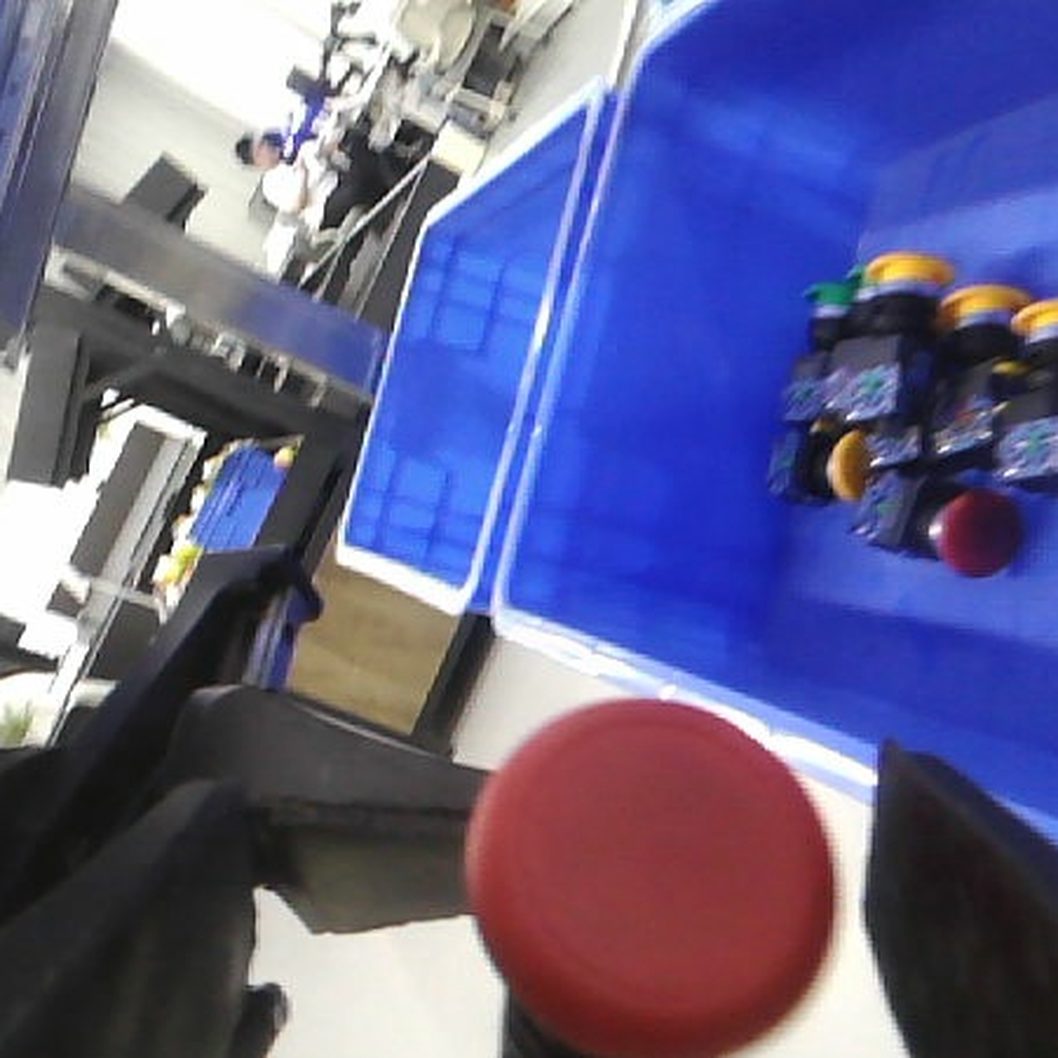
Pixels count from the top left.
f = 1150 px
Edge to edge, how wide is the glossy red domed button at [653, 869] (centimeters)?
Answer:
3.6
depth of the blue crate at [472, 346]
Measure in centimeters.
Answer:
104.5
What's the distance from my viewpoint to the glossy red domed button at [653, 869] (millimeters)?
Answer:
115
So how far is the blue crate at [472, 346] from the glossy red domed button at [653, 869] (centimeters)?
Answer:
95.5
